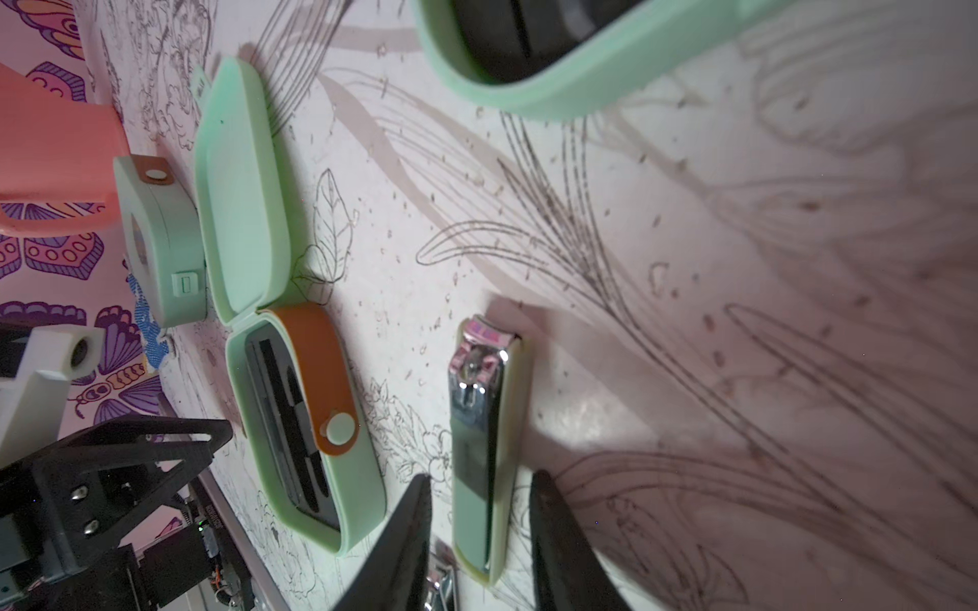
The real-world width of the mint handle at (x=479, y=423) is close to 19mm.
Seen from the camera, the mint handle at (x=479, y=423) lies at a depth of 88mm.
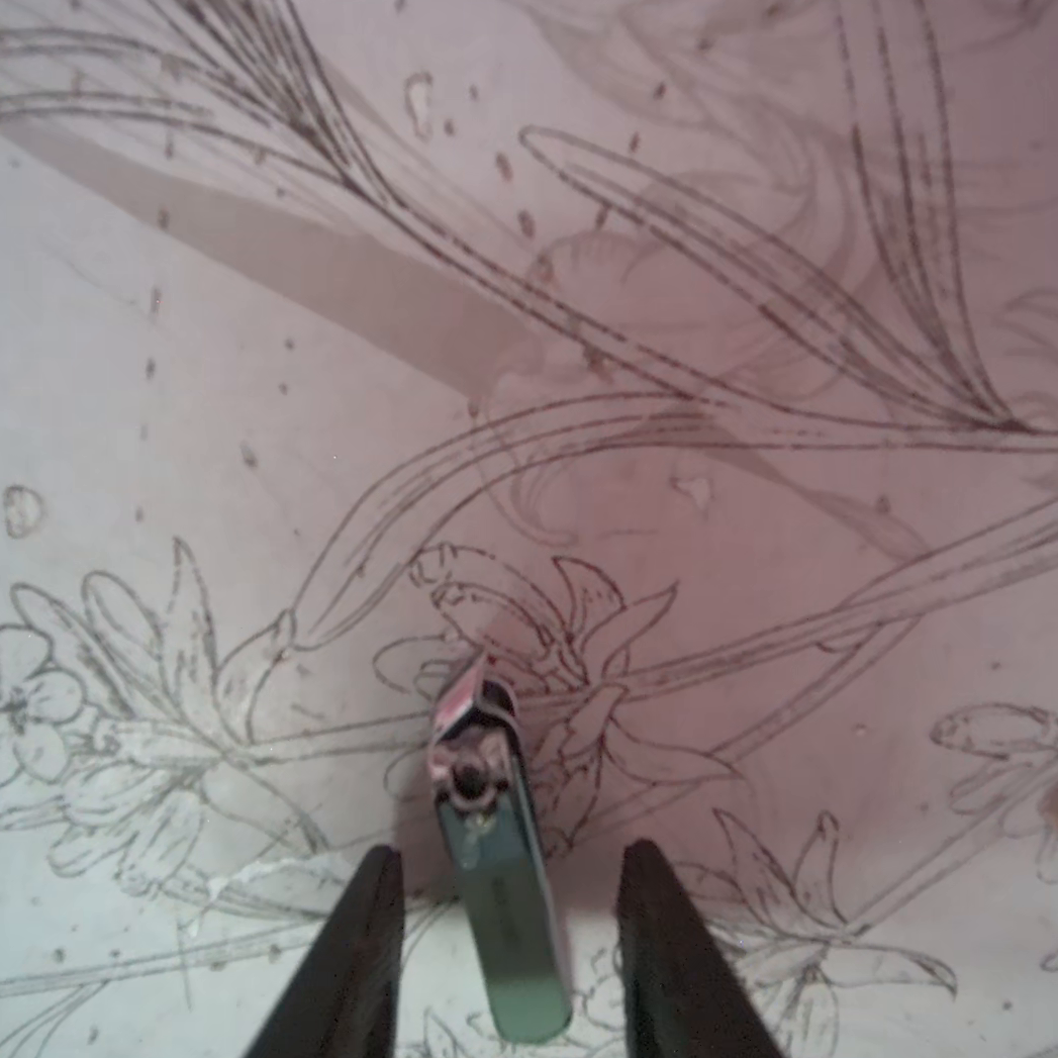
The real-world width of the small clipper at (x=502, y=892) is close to 12mm.
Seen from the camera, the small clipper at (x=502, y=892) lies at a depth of 90mm.
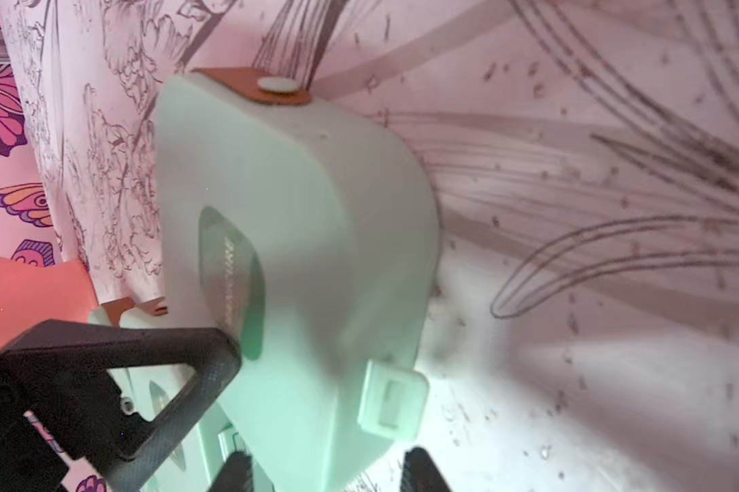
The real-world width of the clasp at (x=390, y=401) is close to 15mm.
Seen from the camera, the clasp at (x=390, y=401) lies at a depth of 108mm.
